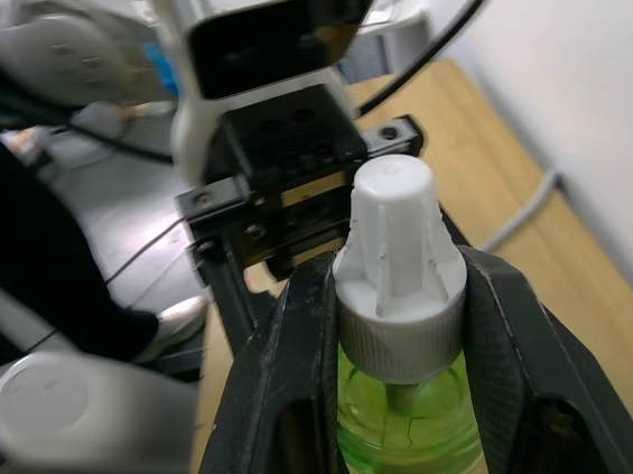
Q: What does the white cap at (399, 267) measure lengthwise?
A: 1.7 in.
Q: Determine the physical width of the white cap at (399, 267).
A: 1.0 in.
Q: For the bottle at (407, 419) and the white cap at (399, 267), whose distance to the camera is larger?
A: The bottle.
